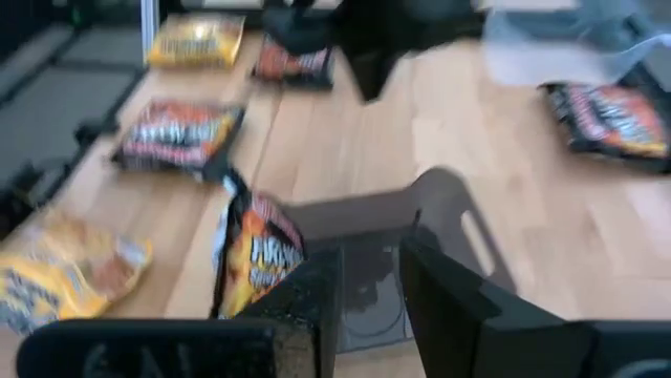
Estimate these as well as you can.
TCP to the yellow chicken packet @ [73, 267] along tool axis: 16.4 cm.
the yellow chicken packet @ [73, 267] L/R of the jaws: Left.
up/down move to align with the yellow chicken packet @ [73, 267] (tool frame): Down: 11.6 cm.
